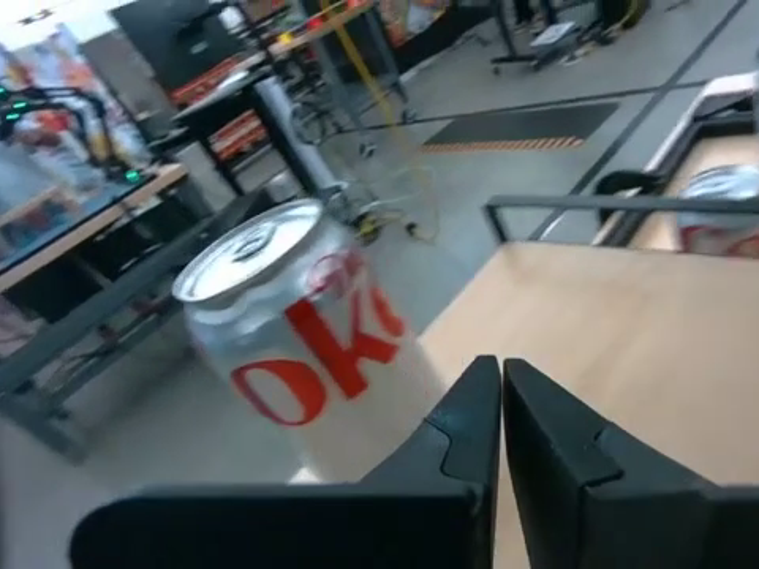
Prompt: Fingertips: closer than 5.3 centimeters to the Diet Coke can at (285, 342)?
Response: No

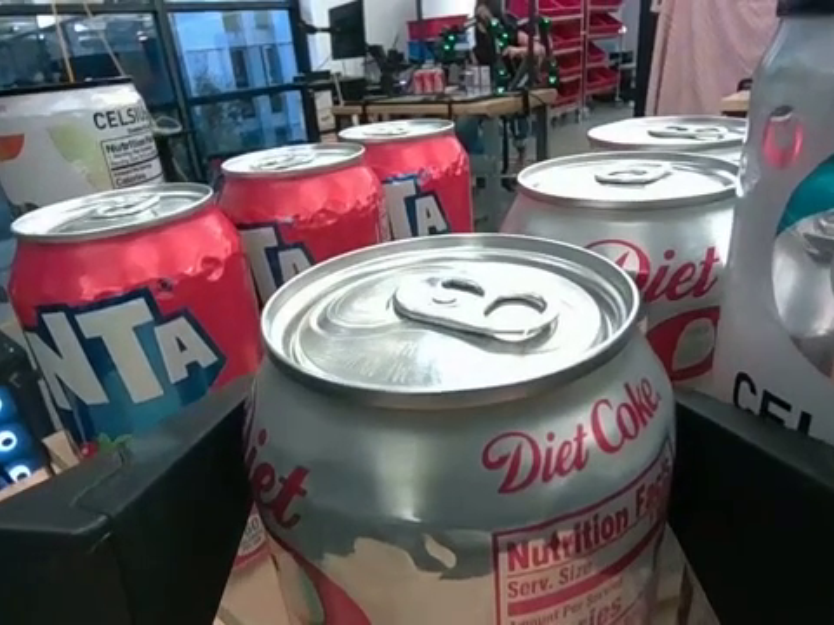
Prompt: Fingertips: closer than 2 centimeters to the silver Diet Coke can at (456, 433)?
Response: No

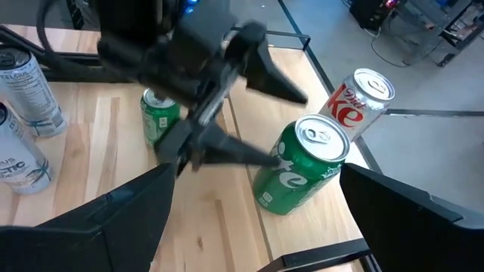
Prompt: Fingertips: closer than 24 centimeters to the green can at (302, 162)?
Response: Yes

